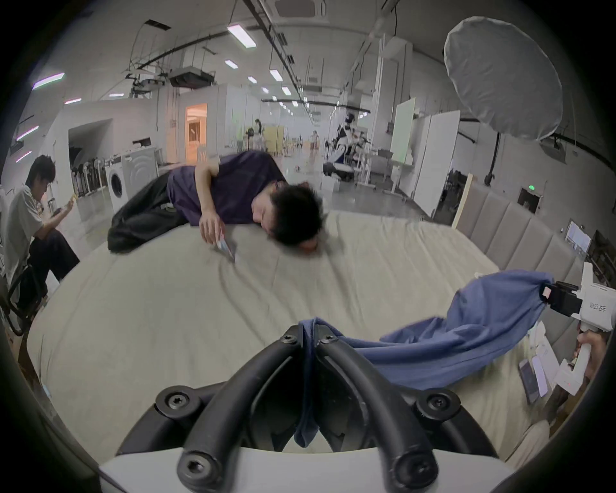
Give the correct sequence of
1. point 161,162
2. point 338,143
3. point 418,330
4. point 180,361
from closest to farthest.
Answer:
1. point 180,361
2. point 418,330
3. point 338,143
4. point 161,162

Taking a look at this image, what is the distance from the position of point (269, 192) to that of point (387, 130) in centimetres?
565.6

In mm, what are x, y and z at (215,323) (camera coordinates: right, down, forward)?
(-197, 161, 337)

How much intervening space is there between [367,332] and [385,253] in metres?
0.361

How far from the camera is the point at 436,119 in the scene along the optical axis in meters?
2.099

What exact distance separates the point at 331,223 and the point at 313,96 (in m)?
7.180

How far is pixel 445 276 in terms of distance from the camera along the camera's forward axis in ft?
1.784

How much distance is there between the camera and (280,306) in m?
0.400

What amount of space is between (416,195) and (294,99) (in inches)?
225.49

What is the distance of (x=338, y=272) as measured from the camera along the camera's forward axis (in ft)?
1.709

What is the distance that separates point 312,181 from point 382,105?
3.592 m

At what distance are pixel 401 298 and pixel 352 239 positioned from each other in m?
0.311

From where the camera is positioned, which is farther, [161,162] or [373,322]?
[161,162]

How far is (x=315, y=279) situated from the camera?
0.490m

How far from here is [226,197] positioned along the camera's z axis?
68.1 centimetres

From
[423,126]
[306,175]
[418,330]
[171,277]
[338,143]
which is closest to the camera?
[418,330]

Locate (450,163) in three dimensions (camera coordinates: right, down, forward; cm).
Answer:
(199.7, -118.3, 187.6)

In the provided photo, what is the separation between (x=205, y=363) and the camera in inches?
10.14

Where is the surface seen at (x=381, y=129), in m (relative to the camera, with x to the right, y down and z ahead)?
(2.170, -3.498, 4.434)

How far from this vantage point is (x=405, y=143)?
3.013 m

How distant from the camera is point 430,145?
2383mm

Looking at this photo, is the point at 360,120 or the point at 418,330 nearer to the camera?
the point at 418,330

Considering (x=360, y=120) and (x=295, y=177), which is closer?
(x=295, y=177)
